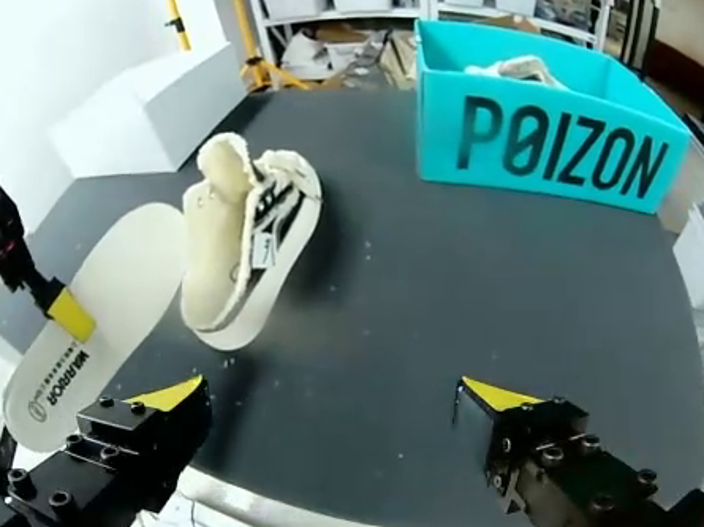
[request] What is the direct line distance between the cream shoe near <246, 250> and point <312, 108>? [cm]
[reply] 41.4 cm
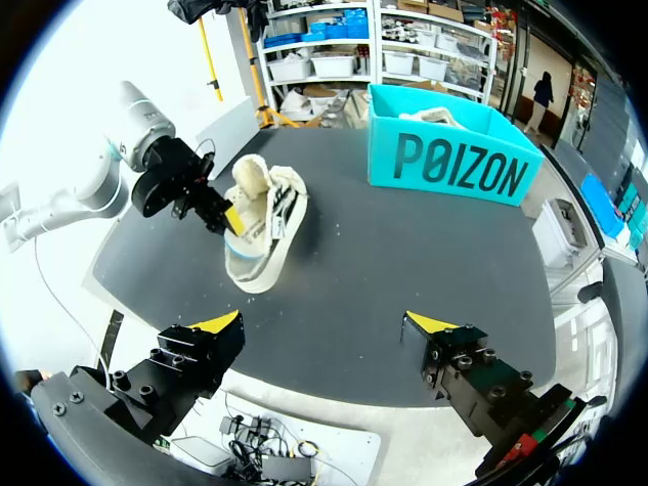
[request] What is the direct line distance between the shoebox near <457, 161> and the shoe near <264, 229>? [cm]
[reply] 37.0 cm
